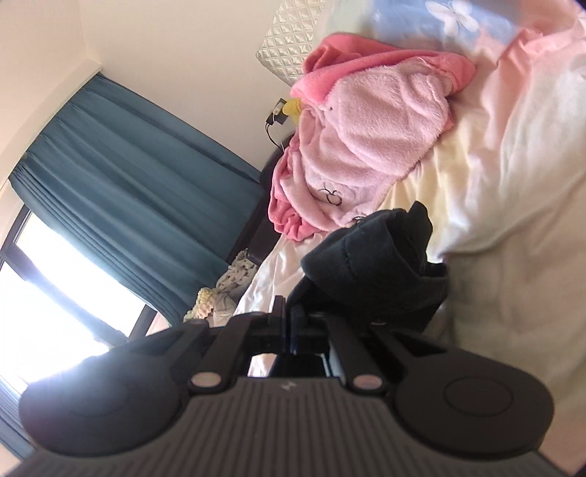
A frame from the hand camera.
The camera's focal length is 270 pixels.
### Report the point-to-point distance between the spot at pixel [187, 132] and the spot at pixel [218, 439]. (in m) A rough figure will do.
Around 2.09 m, point to point.

### How far from the camera would you say the spot at pixel [240, 190] is, in m? A rough figure will do.
The spot at pixel [240, 190] sits about 1.92 m away.

### In this picture, how far from the camera is the spot at pixel [279, 255], in m? A rough figure will do.
It's about 0.62 m away.

### Could you estimate how far the spot at pixel [492, 66] is from the camera, in m? A rough figure will do.
Maybe 0.21 m.

### How far is the spot at pixel [218, 439] from where the picture was taken, in m? A rough figure will do.
Somewhere near 0.04 m.

### I need to know which of the spot at pixel [160, 113] and the spot at pixel [388, 108] is farther from the camera.
The spot at pixel [160, 113] is further away.

### Tell me how far it is between the spot at pixel [160, 113] and the spot at pixel [492, 66]. (in m) A rough figure will do.
roughly 2.08 m

### From the camera, how far is the spot at pixel [187, 132], in m? A rough figure will do.
The spot at pixel [187, 132] sits about 1.83 m away.

